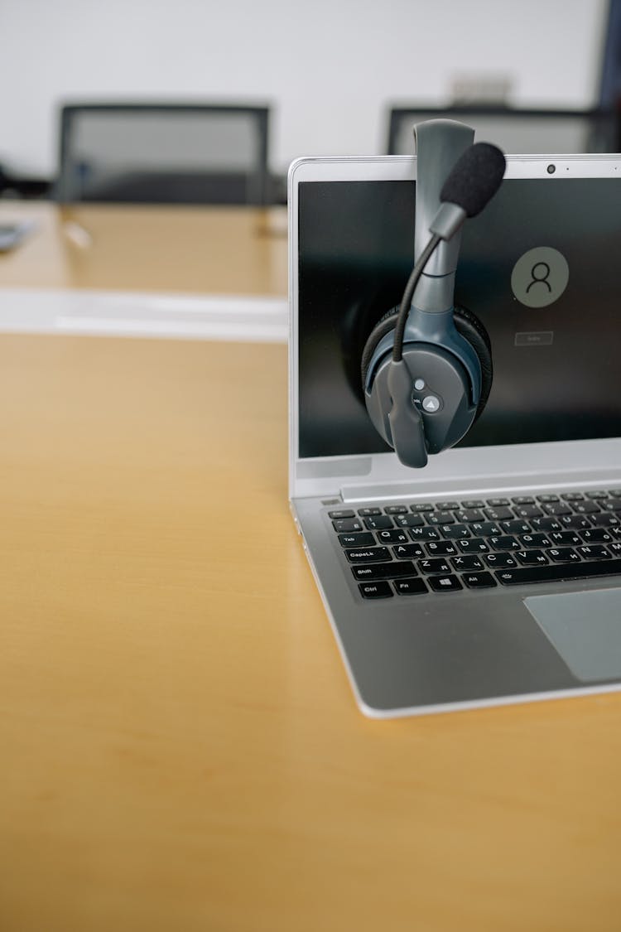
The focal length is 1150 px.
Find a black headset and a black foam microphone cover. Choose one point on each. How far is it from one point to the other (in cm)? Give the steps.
Black headset: pixel (428, 321), depth ≈ 65.4 cm
Black foam microphone cover: pixel (475, 178), depth ≈ 59.6 cm
Offset across the image ≈ 6.9 cm
Depth offset = 65.4 - 59.6 = 5.8 cm
Straight-line distance = sqrt(offset across the image^2 + depth offset^2) = sqrt(6.9^2 + 5.8^2) = 9.0 cm
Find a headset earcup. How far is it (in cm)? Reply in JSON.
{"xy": [462, 328], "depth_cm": 68.0}
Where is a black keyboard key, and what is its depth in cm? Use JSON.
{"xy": [382, 571], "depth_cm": 64.6}
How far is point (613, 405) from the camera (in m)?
0.760
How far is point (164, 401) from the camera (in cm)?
88.8
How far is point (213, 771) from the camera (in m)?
0.544
